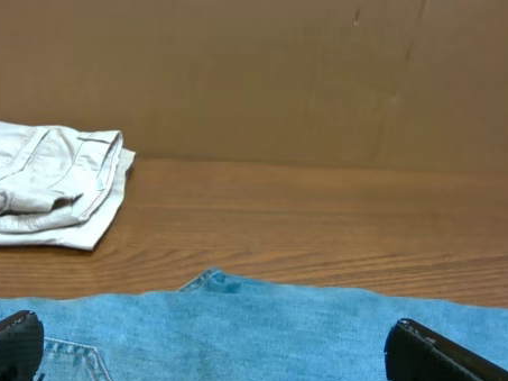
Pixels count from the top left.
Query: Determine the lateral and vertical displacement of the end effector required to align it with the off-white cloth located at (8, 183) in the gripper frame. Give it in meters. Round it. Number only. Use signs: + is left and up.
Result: [0.24, -0.09]
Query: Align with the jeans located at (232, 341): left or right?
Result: right
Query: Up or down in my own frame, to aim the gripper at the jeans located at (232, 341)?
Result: down
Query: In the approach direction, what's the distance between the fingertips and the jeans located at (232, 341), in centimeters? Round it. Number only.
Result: 15
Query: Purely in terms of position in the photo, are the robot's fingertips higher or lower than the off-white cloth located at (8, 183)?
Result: lower
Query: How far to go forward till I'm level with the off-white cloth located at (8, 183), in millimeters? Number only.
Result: 314
